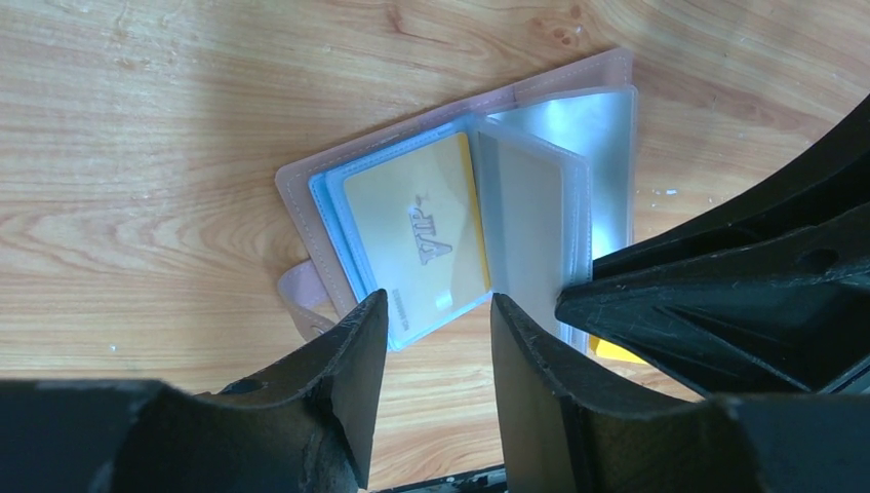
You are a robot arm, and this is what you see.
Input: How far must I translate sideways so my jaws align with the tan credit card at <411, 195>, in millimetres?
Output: 11 millimetres to the left.
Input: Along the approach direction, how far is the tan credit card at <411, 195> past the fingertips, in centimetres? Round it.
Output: 5 centimetres.
